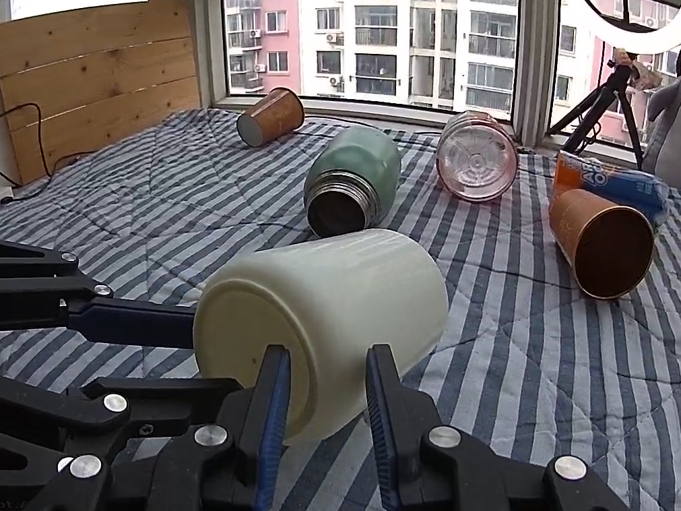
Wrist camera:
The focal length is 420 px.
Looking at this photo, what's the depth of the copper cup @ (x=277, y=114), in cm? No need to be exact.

around 57cm

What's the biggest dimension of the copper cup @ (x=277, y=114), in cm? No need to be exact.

around 10cm

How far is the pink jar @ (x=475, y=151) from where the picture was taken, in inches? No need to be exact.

around 15in

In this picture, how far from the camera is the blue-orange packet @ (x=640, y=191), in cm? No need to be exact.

around 30cm

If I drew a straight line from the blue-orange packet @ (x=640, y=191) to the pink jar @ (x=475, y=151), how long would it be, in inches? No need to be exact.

around 7in

